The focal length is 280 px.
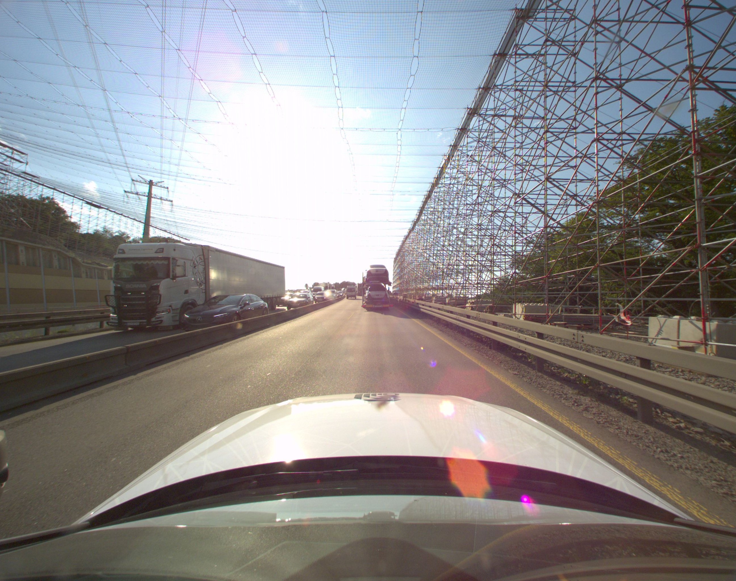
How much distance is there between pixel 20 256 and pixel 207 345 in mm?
64262

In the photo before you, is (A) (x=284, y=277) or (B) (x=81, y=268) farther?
(B) (x=81, y=268)

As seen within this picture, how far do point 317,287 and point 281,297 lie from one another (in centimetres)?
2989

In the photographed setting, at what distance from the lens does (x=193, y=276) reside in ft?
42.3

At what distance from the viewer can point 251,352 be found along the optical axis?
22.9 feet

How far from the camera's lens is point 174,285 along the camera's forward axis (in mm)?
11701

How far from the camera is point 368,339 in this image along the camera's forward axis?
8.80 meters

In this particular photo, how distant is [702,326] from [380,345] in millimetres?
7692

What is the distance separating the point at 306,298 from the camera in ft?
83.2

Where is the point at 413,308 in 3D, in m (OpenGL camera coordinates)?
(3.15, -1.53, -21.32)

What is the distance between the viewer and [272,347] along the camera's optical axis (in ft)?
25.1

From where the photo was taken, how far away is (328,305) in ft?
98.3

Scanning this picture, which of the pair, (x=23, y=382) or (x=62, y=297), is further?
(x=62, y=297)

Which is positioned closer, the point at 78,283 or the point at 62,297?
the point at 62,297

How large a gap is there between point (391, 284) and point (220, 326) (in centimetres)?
1595

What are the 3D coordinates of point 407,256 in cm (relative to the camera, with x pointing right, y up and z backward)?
(849, 790, -6829)

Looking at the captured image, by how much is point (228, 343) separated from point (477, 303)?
50.3ft

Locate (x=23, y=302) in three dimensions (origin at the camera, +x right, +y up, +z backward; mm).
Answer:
(-55523, -2201, -43781)

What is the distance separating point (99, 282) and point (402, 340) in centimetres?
7642

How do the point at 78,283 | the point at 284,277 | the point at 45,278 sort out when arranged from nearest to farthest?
the point at 284,277
the point at 45,278
the point at 78,283

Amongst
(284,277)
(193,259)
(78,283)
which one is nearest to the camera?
(193,259)

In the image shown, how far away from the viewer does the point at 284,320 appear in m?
14.9

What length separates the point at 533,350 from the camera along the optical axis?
16.0ft
